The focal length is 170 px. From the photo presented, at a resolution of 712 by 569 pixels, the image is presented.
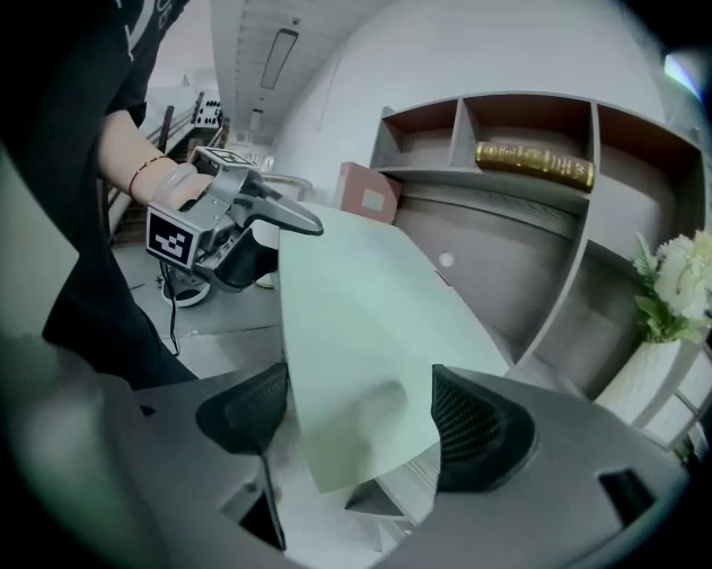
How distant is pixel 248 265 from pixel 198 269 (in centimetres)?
5.9

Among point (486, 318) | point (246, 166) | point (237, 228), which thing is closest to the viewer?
point (246, 166)

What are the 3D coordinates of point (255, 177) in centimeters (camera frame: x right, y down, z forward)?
(-11.5, -12.3, 16.0)

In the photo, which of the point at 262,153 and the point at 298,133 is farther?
the point at 262,153

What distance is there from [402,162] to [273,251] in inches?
24.95

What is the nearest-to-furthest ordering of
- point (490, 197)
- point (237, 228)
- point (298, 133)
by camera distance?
point (237, 228) < point (490, 197) < point (298, 133)

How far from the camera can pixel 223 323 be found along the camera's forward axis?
2.398ft

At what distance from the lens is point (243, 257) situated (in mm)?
181

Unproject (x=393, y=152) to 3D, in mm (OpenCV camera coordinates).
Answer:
(141, -504, 547)

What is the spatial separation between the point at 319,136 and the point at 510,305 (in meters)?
1.717

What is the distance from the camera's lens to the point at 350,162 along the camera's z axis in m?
0.428

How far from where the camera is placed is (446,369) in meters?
0.073

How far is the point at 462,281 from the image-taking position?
1.481 ft

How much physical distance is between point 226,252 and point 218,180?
7.8 centimetres

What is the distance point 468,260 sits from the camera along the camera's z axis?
0.428 m

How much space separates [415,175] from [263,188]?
1.476ft

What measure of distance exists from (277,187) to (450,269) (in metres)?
1.022

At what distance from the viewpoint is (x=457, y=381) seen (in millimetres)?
60

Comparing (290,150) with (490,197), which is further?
(290,150)

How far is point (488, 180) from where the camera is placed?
0.285 metres

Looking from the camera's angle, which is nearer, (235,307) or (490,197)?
(490,197)

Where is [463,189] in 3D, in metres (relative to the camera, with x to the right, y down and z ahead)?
(0.303, -0.269, 0.399)

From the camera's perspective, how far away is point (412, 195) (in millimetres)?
545
